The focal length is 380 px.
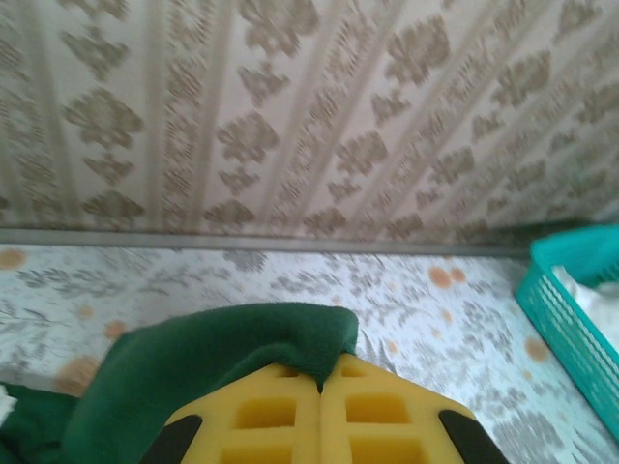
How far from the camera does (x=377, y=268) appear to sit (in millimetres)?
574

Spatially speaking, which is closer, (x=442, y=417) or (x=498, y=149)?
(x=442, y=417)

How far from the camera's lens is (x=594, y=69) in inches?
16.56

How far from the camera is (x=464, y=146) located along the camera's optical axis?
0.486 metres

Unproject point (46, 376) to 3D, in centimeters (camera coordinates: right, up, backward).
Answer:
(-25.5, -13.8, -35.7)

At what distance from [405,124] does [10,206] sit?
0.464 metres

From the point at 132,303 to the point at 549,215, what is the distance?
691 millimetres

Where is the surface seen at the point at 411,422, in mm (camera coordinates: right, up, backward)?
(16, -31, -61)

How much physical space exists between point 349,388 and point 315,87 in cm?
35.0

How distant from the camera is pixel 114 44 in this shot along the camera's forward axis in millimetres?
307

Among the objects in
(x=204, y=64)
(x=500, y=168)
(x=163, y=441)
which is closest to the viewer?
(x=163, y=441)

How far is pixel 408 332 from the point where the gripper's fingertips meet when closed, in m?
0.461

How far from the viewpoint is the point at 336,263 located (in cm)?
55.3

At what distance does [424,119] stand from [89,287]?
426mm

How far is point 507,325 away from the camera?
1.938 feet

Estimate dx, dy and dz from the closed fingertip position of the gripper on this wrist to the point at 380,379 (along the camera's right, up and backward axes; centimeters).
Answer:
(1.2, 0.5, 1.8)

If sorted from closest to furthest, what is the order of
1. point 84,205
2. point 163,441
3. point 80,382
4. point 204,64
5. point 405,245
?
point 163,441 → point 204,64 → point 80,382 → point 84,205 → point 405,245

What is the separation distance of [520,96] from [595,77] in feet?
0.289

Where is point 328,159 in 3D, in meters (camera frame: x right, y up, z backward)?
(0.019, 0.089, -0.460)

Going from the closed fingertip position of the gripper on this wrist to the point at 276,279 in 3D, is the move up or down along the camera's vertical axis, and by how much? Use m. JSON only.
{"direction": "down", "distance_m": 0.029}

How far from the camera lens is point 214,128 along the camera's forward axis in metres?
0.393

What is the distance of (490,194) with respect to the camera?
587 mm

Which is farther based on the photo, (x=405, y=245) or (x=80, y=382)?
(x=405, y=245)

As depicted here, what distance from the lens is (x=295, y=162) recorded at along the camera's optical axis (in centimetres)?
45.4

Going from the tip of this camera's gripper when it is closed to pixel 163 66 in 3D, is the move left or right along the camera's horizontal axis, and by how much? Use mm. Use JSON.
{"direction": "left", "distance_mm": 133}

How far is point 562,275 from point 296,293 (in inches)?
17.22

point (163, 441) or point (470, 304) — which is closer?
point (163, 441)
